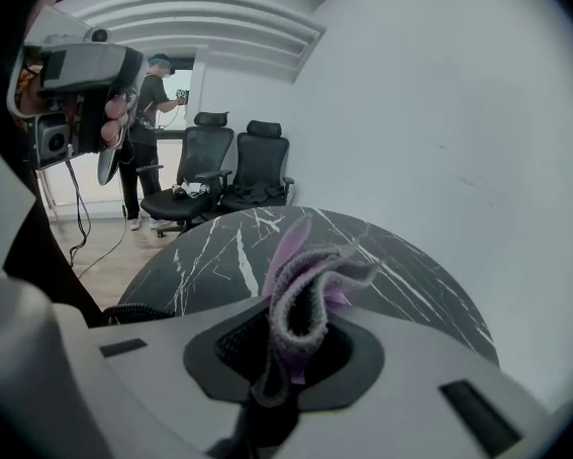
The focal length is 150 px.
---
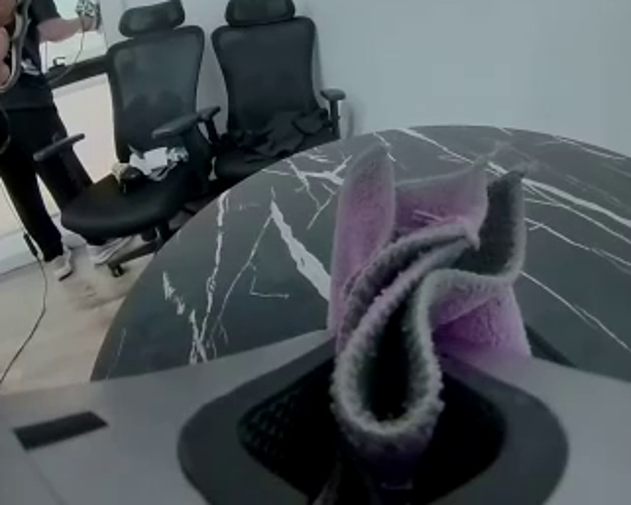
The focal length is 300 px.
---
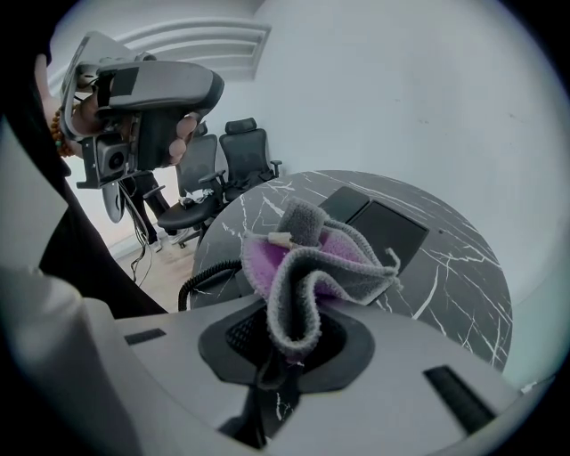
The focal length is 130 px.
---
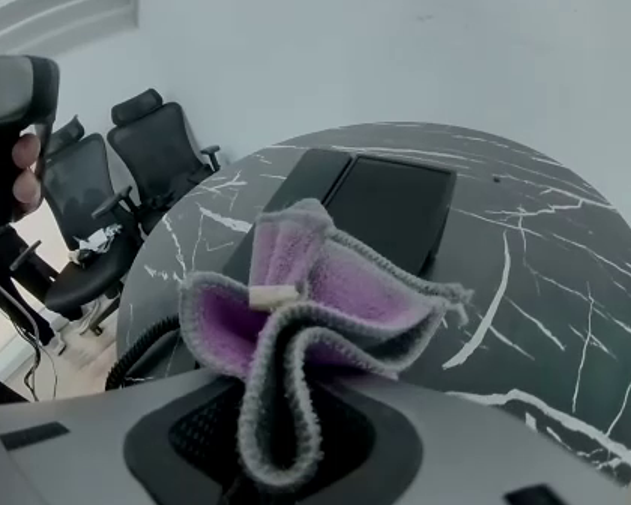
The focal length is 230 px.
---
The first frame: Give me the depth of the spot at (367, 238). 18.0 inches
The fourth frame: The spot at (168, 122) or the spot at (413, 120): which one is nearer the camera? the spot at (413, 120)
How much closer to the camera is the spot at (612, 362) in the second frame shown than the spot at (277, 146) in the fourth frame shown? 17.0 inches
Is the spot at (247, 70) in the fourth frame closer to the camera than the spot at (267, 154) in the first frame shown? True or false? true
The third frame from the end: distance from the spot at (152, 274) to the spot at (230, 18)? 56.2 inches
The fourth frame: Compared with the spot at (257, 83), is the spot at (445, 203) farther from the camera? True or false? false
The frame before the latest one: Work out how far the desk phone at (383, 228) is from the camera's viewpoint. 4.8 inches
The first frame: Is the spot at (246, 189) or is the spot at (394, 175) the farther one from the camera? the spot at (246, 189)
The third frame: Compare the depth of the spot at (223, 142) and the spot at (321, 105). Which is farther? the spot at (223, 142)
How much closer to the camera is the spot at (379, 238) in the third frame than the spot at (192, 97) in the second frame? 38.7 inches
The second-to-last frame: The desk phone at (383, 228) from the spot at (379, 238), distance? 0.5 inches
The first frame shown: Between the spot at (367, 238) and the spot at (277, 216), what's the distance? 11.6 inches
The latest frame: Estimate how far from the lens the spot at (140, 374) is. 5.8 inches
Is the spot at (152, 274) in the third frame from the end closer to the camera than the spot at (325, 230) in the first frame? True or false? true
